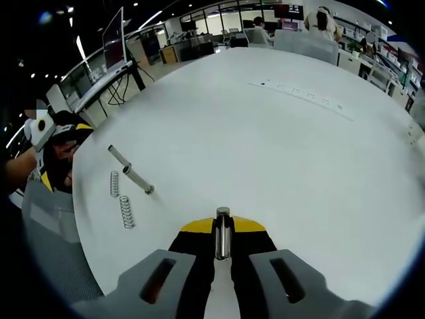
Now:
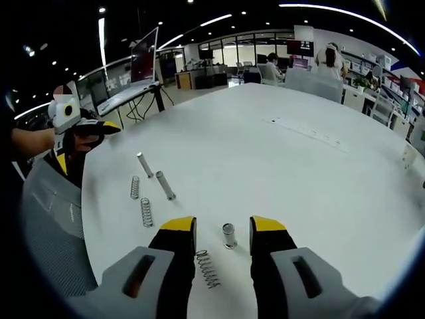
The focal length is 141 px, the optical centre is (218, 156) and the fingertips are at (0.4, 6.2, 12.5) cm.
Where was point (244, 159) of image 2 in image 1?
[231, 133]
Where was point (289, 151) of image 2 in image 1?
[285, 119]
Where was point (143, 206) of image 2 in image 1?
[123, 204]
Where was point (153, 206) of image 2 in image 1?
[132, 203]
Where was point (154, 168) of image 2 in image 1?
[132, 157]
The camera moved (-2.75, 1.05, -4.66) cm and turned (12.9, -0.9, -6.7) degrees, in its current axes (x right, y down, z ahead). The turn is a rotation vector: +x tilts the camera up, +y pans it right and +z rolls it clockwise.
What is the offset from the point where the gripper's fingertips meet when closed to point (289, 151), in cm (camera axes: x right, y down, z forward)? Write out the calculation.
In image 1: (285, 119)
Lens distortion: too large to triangulate
Estimated depth ~ 28.7 cm
Right of the camera ~ 15.8 cm
Down from the camera ~ -1.1 cm
Offset = (right, down, depth) - fingertips = (15.8, -1.1, 28.7) - (0.4, 6.2, 12.5) = (15.4, -7.3, 16.2) cm
Would the fingertips close on that exact spot? no
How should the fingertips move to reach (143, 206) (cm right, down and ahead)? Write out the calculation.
In image 1: (123, 204)
Lens distortion: too large to triangulate
Estimated depth ~ 20.5 cm
Right of the camera ~ -12.8 cm
Down from the camera ~ 8.4 cm
Offset = (right, down, depth) - fingertips = (-12.8, 8.4, 20.5) - (0.4, 6.2, 12.5) = (-13.2, 2.2, 8.0) cm
Would the fingertips close on that exact spot? no
